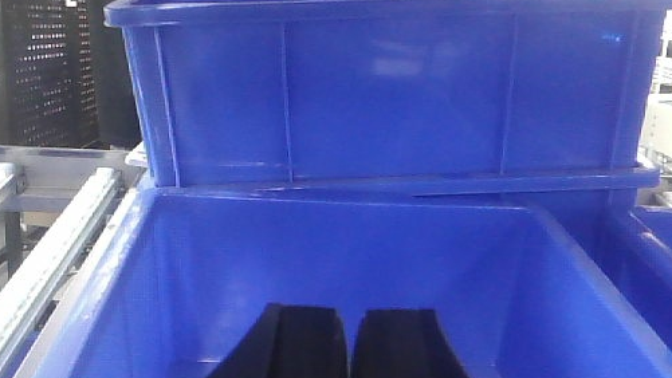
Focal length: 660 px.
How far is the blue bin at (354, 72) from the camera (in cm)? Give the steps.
Real size ≈ 42.7 cm
Edge pixels: (134, 80), (654, 63)
Size in the image = √((654 - 134)² + (80 - 63)²) = 520 px
Distance from the camera = focal length · real size / size in the image = 660 · 42.7 / 520 = 54.2 cm
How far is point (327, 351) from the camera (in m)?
0.10
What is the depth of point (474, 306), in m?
0.60
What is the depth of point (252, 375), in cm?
9.4
